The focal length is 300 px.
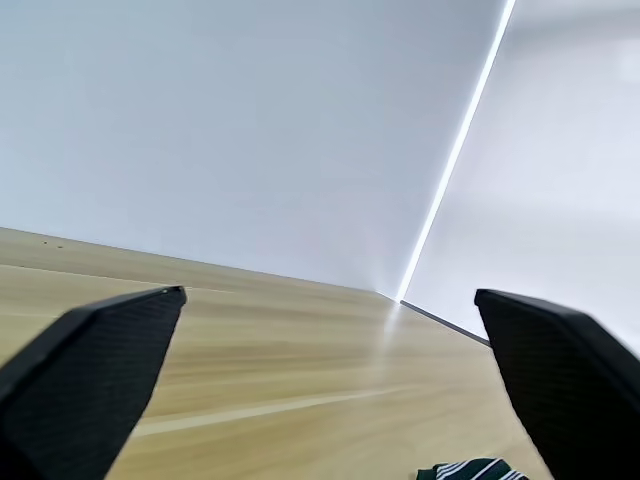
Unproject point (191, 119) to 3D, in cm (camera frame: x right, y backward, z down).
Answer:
(-23.4, -53.6, -24.9)

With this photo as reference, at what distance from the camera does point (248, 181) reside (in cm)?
62.8

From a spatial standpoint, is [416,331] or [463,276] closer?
[416,331]

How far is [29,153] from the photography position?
1.452 ft

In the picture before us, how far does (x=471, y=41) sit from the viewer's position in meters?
0.79

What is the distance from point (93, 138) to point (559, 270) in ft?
3.22

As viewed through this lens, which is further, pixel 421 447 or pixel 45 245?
pixel 45 245

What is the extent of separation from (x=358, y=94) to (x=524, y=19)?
542mm

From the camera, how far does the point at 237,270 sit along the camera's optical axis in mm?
704

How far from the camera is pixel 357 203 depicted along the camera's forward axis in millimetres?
793

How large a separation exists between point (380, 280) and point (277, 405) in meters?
0.68

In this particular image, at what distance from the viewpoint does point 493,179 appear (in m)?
0.84

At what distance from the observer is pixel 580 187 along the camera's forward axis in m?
0.70

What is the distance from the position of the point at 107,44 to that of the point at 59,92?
0.10m

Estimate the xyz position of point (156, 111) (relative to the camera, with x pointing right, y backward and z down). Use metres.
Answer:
(-0.279, -0.506, -0.249)

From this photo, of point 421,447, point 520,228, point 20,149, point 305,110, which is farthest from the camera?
point 520,228

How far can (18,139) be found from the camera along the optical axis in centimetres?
43.0

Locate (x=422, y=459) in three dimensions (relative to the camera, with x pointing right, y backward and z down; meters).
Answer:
(0.098, -0.302, 0.198)

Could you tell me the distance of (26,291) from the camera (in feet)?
1.14

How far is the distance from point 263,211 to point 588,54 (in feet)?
2.78

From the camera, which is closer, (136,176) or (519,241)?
(136,176)

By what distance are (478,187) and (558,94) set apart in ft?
0.89

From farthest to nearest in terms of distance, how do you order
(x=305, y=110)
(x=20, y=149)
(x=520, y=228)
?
(x=520, y=228) → (x=305, y=110) → (x=20, y=149)
